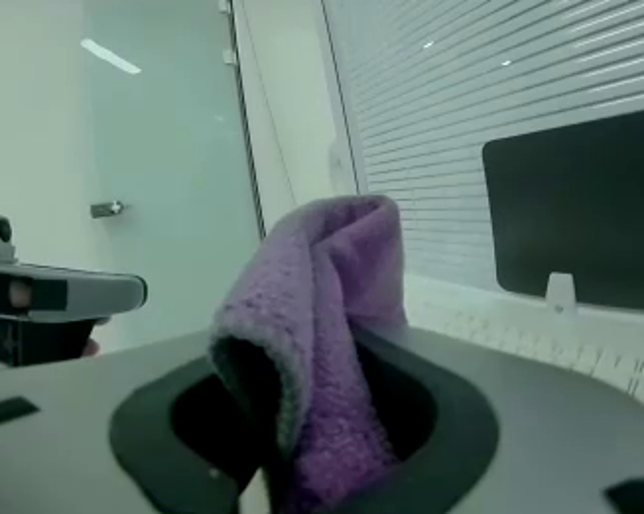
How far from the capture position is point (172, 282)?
5.177 feet

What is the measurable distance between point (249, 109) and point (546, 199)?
5.192 feet

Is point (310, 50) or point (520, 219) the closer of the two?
point (520, 219)

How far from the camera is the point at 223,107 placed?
4.747 feet

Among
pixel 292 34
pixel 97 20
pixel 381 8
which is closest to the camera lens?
pixel 381 8

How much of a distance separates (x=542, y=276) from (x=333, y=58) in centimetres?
69.6

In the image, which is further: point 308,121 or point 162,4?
point 308,121

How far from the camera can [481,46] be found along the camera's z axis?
1.228 feet

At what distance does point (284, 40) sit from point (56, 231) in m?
2.00

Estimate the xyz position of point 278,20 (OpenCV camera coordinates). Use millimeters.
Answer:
(-322, -1761, 1761)

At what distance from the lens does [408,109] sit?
551mm

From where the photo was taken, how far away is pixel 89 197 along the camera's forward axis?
132.4cm

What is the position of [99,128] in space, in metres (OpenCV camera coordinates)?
(-1.204, -0.615, 1.251)

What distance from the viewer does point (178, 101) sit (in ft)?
4.46

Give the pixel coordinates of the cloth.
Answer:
[323,320]

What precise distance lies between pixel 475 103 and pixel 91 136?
1.75m

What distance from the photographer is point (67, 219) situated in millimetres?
1305

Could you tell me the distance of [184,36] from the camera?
1270mm
